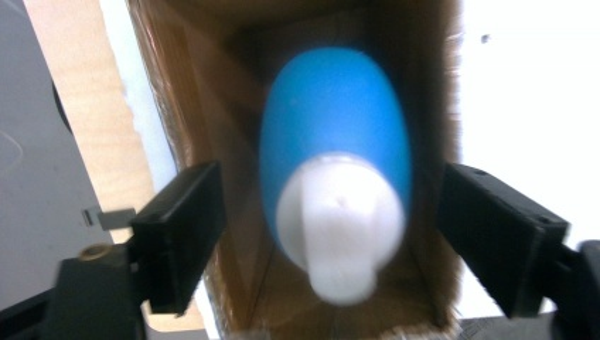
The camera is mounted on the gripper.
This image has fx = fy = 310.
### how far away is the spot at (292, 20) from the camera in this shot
23.6 cm

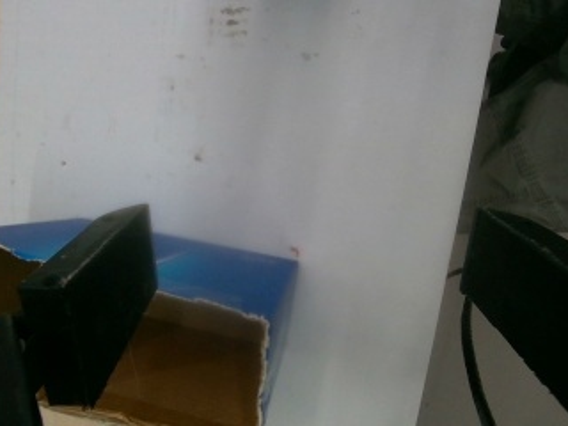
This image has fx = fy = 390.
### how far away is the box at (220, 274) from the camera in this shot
29.4 cm

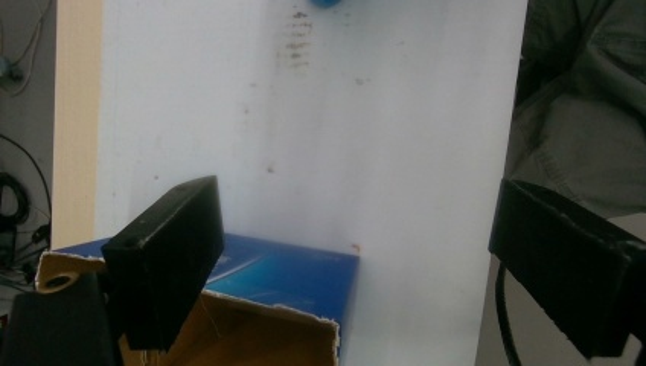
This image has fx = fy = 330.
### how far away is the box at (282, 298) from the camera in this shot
24.3 cm

